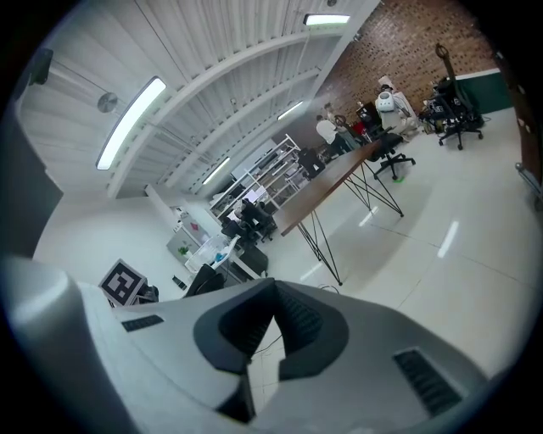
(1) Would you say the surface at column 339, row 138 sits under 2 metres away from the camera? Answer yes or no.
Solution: No
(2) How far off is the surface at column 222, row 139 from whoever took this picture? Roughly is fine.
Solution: The depth is 3.0 metres.
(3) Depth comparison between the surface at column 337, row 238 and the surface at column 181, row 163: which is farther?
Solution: I'd go with the surface at column 181, row 163.
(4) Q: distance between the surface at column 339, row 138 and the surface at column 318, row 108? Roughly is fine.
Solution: It comes to 2.3 metres.
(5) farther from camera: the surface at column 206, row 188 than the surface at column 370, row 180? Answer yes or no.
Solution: Yes
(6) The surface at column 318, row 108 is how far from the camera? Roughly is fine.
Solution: 3.6 metres.
